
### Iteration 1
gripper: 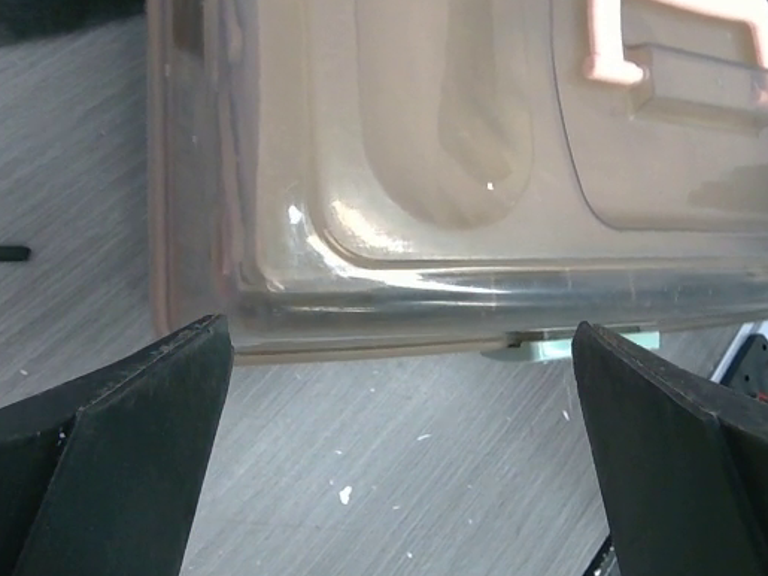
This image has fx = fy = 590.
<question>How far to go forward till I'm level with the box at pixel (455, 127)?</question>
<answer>around 7.3 centimetres</answer>

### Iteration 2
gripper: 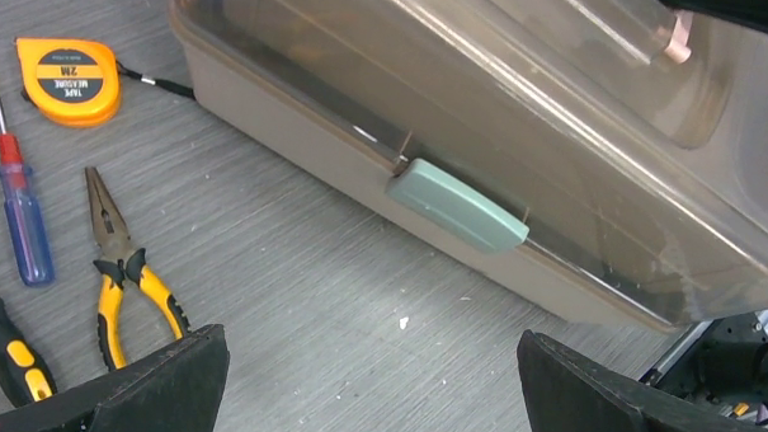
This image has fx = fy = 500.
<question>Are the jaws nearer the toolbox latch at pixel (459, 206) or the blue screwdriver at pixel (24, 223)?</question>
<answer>the toolbox latch</answer>
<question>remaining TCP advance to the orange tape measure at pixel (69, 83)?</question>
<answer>around 24.0 centimetres</answer>
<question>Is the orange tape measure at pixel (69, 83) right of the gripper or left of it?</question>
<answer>left</answer>
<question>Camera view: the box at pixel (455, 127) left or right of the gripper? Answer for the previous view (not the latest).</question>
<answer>right</answer>
